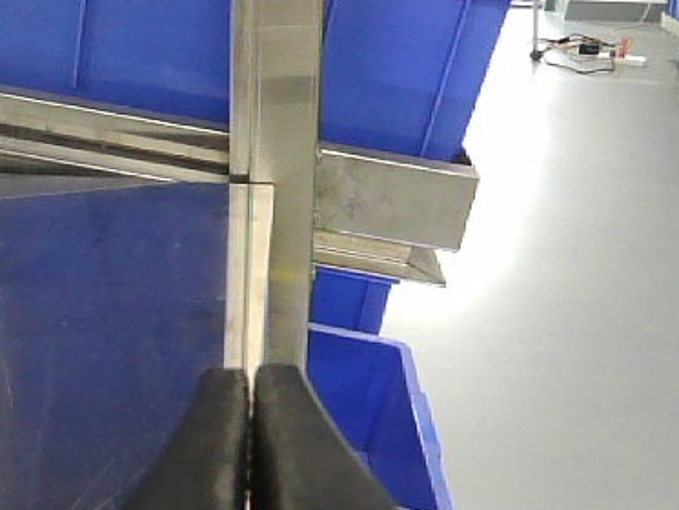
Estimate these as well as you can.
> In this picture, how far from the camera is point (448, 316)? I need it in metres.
2.163 metres
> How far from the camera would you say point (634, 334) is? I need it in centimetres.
215.2 centimetres
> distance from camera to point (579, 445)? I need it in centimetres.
176.7 centimetres
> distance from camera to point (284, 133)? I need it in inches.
25.5 inches
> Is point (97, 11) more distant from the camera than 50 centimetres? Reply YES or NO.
YES
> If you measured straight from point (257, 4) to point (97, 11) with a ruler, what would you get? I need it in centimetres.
16.3 centimetres
